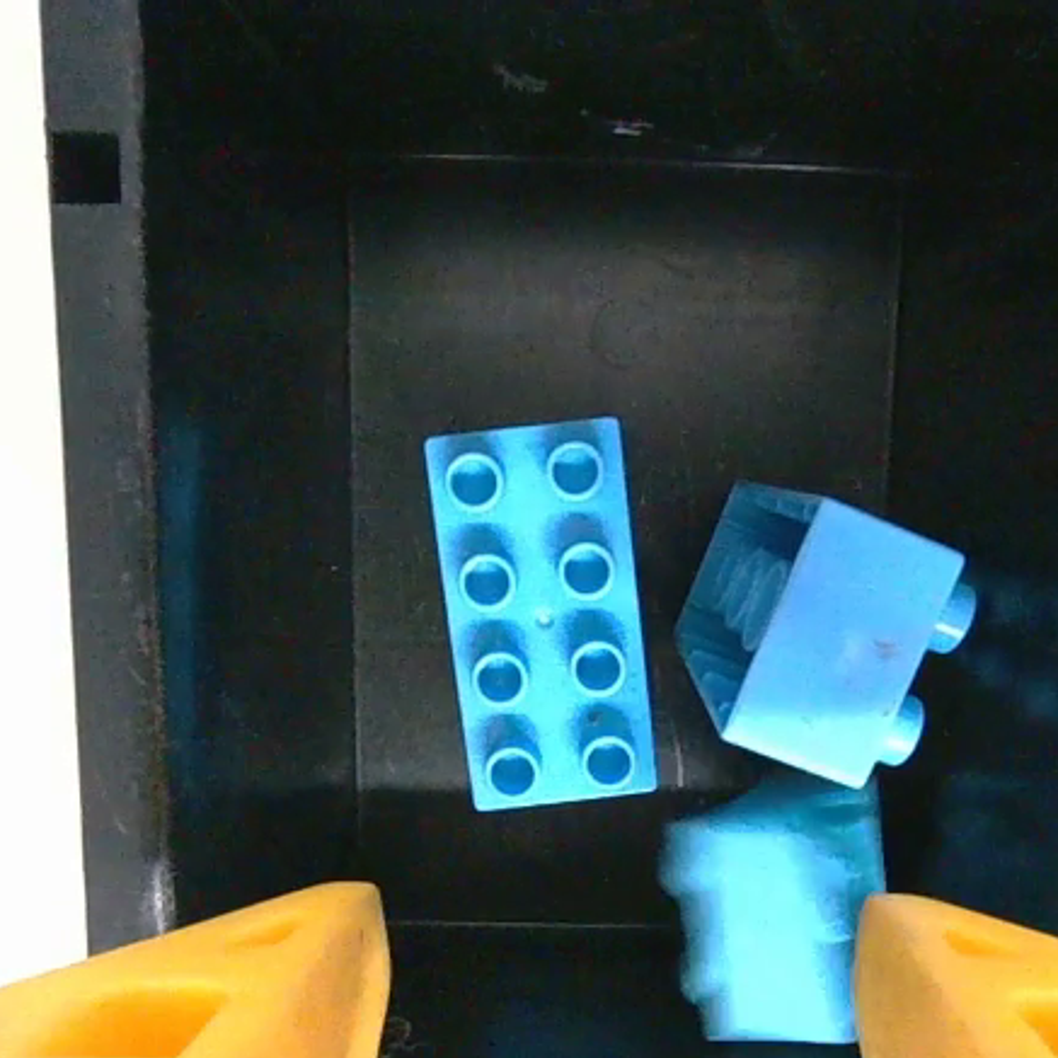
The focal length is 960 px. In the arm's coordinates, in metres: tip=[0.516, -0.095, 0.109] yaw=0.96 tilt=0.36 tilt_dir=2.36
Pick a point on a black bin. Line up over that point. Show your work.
Black bin: at (100, 606)
Spot straight below the gripper: (604, 789)
Error right in the image ≈ -0.055 m
Error up in the image ≈ 0.031 m
Image right, in the arm's axes = (cos(yaw), sin(yaw)) = (cos(0.96), sin(0.96)) = (0.574, 0.819)
Image up, in the arm's axes = (-sin(yaw), cos(yaw)) = (-0.819, 0.574)
Move = error right × image right + error up × image up = -0.055 × (0.574, 0.819) + 0.031 × (-0.819, 0.574) = (-0.057, -0.027) m
Target = tip + move = (0.516, -0.095) + (-0.057, -0.027) = (0.459, -0.122) m
Distance to move = √((-0.057)² + (-0.027)²) = 0.063 m
Already lined up (within 0.02 m)? 0.063 ≥ 0.02, so no
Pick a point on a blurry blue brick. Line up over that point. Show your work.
Blurry blue brick: at (775, 933)
Spot straight below the gripper: (604, 789)
Error right in the image ≈ 0.026 m
Error up in the image ≈ -0.023 m
Image right, in the arm's axes = (cos(yaw), sin(yaw)) = (cos(0.96), sin(0.96)) = (0.574, 0.819)
Image up, in the arm's axes = (-sin(yaw), cos(yaw)) = (-0.819, 0.574)
Move = error right × image right + error up × image up = 0.026 × (0.574, 0.819) + (-0.023) × (-0.819, 0.574) = (0.034, 0.008) m
Target = tip + move = (0.516, -0.095) + (0.034, 0.008) = (0.550, -0.087) m
Distance to move = √(0.034² + 0.008²) = 0.035 m
Already lined up (within 0.02 m)? 0.035 ≥ 0.02, so no
